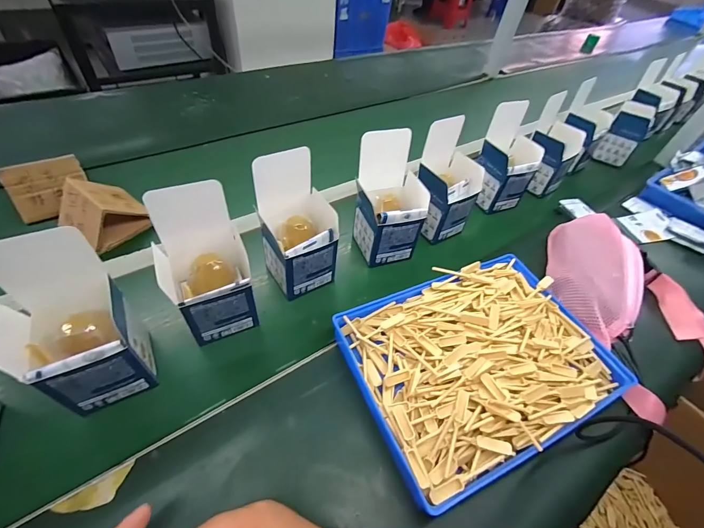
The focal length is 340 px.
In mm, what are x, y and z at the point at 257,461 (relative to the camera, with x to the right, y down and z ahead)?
(-102, 212, 356)

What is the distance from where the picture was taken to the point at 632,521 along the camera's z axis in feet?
2.185

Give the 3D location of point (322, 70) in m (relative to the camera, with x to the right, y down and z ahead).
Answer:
(-0.092, -0.607, 1.076)

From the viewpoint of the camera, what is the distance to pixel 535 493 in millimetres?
358

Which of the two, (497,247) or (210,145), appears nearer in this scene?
(497,247)

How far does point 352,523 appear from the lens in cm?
32.4

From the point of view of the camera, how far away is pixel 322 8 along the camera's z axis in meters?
2.074

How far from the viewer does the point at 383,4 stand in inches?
88.83

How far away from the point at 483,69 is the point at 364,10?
1.467m

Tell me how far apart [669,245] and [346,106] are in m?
0.810

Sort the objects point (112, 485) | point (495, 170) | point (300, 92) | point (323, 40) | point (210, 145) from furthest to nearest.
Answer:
point (323, 40)
point (300, 92)
point (210, 145)
point (495, 170)
point (112, 485)

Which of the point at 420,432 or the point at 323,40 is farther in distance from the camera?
the point at 323,40

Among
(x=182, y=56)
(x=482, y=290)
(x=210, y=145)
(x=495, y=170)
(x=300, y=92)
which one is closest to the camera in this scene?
(x=482, y=290)

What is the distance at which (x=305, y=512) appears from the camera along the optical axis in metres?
0.326

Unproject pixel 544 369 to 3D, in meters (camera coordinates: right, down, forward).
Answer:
(0.233, 0.127, 0.403)

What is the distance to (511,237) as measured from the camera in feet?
2.268

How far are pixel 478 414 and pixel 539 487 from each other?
0.336 ft

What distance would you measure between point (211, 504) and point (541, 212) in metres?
0.747

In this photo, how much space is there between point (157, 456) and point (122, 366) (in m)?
0.100

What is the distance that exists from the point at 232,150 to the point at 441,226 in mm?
530

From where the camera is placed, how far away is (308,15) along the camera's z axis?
6.773ft

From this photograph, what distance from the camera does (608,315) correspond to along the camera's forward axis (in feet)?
1.499

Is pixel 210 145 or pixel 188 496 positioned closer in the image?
pixel 188 496
